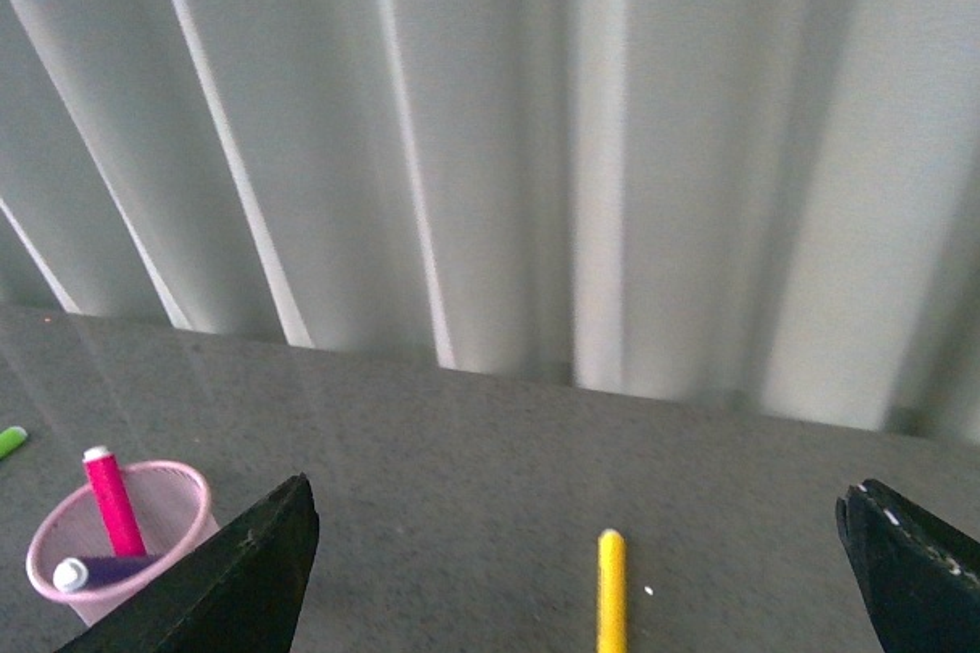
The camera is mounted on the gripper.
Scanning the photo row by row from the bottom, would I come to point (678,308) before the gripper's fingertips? No
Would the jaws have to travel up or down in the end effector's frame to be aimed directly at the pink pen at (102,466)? Down
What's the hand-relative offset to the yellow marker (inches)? Right 2.1 inches / down 9.8 inches / forward 8.9 inches
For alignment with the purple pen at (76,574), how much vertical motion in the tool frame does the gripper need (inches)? Down 7.0 inches
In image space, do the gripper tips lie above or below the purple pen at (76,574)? Above
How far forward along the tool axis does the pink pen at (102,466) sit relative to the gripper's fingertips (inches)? 7.9 inches
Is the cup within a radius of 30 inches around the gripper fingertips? Yes
